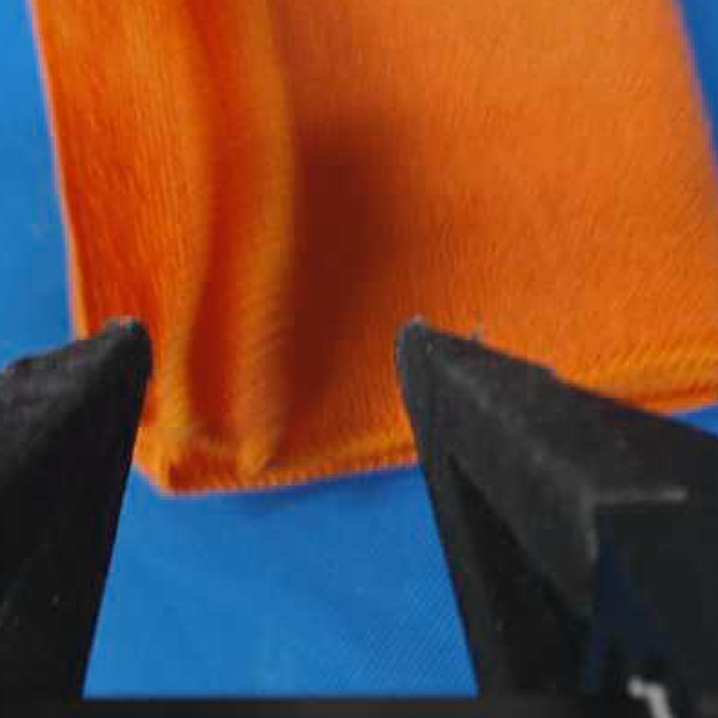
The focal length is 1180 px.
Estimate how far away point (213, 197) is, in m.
0.257
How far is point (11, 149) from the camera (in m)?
0.278
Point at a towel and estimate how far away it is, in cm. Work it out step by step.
Position in the image: (377, 86)
Edge pixels: (63, 189), (695, 79)
Apparent size = √((695 − 63)² + (189 − 79)²) = 642 px
Physical size ≈ 14.2 cm
Distance from the camera = focal length × physical size ÷ apparent size = 1180 × 14.2 ÷ 642 = 26.1 cm
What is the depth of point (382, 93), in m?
0.266
